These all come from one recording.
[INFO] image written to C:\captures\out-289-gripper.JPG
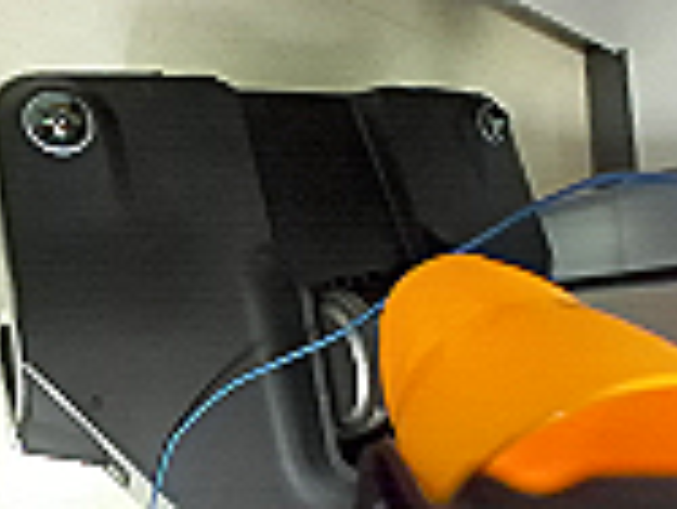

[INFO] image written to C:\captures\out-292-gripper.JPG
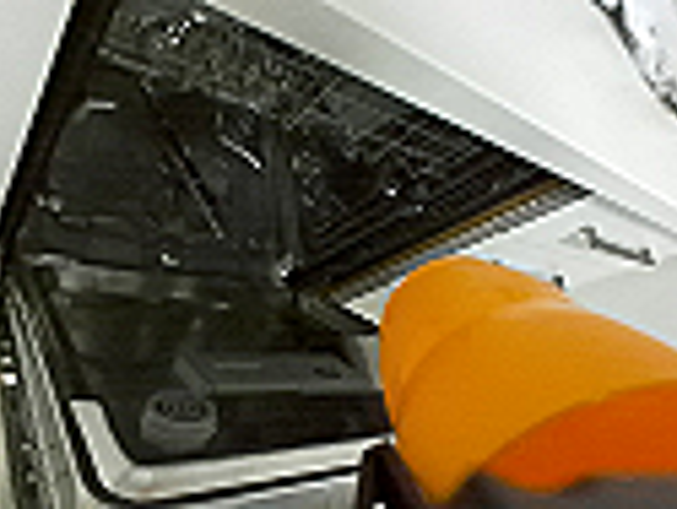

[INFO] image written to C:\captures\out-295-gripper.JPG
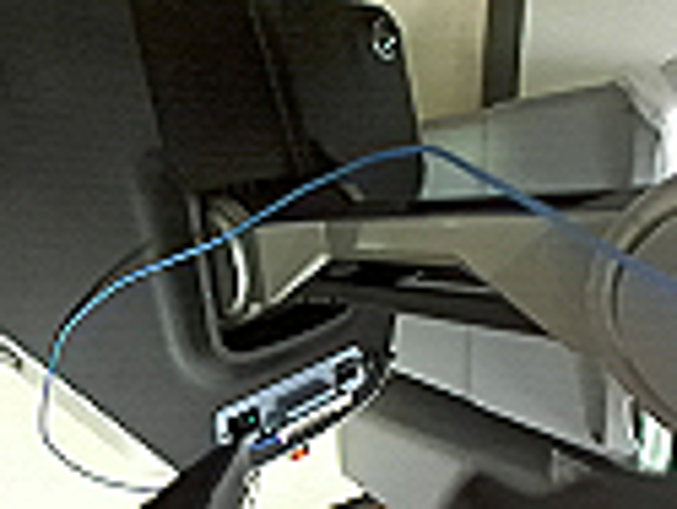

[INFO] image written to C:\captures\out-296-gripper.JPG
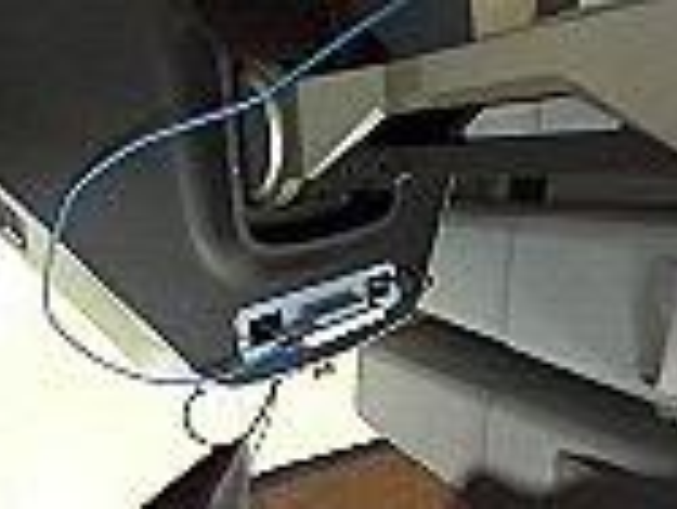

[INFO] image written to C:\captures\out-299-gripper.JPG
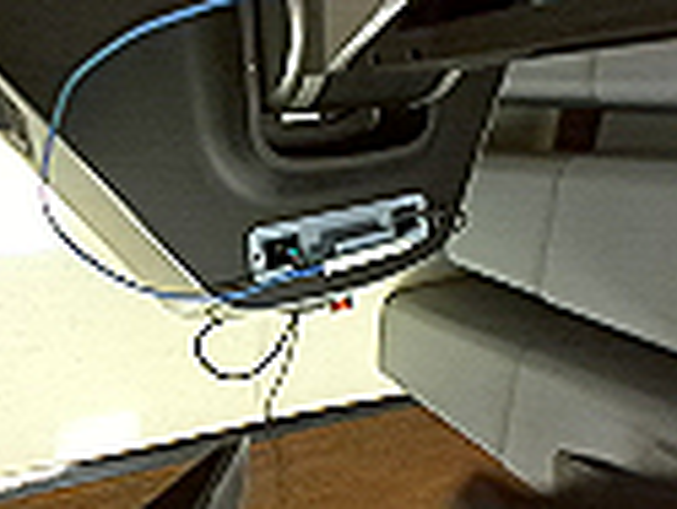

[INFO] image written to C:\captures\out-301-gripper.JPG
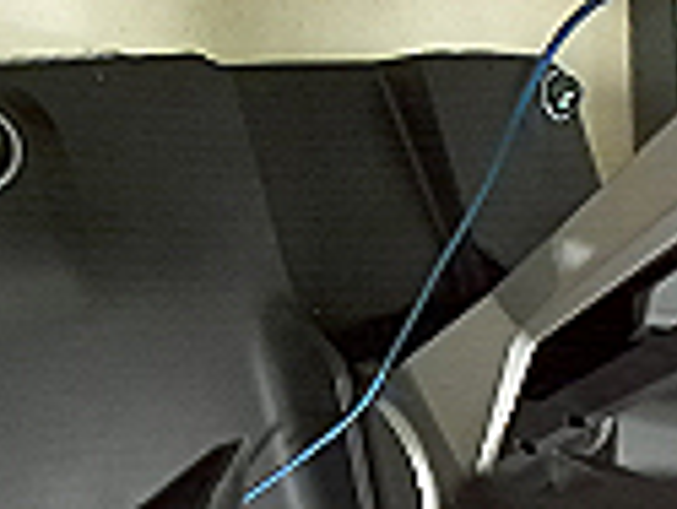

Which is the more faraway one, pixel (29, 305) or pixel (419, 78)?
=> pixel (419, 78)
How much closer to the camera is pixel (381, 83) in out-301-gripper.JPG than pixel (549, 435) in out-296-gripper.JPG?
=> 0.271 m
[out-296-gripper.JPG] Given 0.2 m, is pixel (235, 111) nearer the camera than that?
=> no
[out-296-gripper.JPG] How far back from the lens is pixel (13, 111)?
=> 0.343 m
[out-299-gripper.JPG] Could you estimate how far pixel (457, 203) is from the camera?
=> 0.598 m
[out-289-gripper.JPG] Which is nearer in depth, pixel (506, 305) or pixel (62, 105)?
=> pixel (506, 305)
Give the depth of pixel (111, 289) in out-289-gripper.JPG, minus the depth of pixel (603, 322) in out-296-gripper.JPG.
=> -0.298 m
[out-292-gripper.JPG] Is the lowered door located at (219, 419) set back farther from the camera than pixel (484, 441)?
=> yes
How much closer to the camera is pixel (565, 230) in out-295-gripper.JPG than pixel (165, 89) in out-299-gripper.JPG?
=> 0.124 m
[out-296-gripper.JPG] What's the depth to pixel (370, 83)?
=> 0.324 m
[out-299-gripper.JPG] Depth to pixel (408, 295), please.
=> 1.037 m
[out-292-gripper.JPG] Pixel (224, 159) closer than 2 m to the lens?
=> yes
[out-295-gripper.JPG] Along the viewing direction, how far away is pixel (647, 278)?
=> 0.207 m
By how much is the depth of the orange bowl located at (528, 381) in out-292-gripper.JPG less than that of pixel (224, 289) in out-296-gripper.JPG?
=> 0.335 m
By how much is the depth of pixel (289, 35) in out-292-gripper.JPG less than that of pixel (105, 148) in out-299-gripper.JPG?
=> 0.048 m
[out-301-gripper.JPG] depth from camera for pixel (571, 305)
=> 0.230 m
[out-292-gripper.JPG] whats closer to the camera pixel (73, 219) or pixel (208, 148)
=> pixel (73, 219)
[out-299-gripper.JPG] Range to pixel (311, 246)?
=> 0.468 m
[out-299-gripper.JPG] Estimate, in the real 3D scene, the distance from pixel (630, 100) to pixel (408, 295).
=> 0.522 m
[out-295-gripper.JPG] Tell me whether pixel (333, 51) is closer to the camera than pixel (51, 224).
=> no
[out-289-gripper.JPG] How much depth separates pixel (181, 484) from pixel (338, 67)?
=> 0.548 m
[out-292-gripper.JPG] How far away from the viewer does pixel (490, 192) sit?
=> 0.742 m
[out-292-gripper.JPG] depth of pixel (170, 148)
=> 1.011 m
